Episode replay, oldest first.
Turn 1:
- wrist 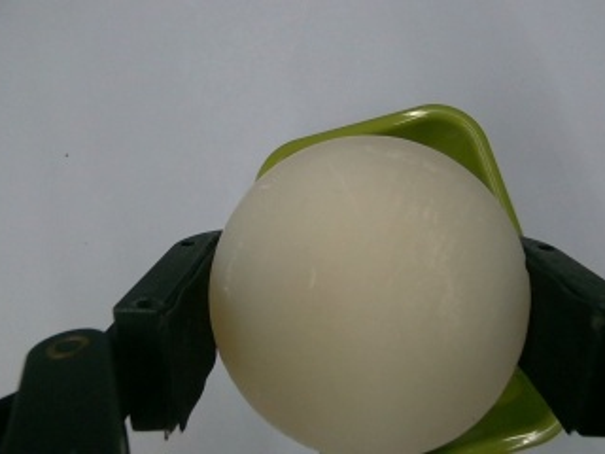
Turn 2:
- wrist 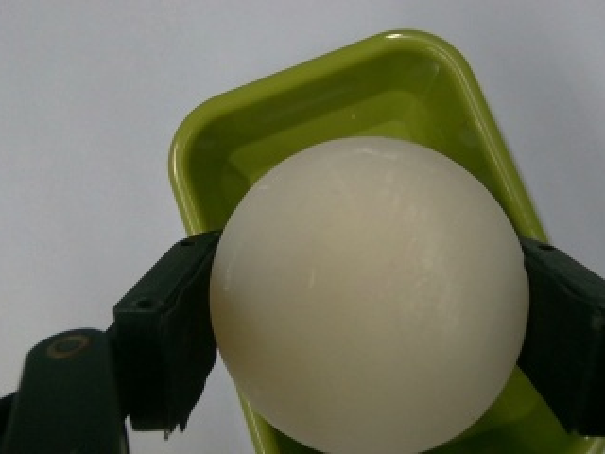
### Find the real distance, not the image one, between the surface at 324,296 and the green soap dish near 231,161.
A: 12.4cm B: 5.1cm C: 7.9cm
C

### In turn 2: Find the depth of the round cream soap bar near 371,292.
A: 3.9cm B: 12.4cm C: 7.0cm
C

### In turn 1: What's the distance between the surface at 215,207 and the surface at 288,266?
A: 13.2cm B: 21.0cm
A

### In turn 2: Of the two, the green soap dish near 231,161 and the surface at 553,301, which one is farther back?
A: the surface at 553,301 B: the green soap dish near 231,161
B

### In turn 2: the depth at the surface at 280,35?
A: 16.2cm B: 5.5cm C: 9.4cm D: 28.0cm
A

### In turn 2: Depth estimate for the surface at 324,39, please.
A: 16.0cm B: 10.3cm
A

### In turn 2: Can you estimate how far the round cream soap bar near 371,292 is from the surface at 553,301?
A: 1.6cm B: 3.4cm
B

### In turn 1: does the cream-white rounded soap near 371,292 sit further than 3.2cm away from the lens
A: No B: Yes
B

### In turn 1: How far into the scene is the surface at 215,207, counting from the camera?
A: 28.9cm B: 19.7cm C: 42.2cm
B

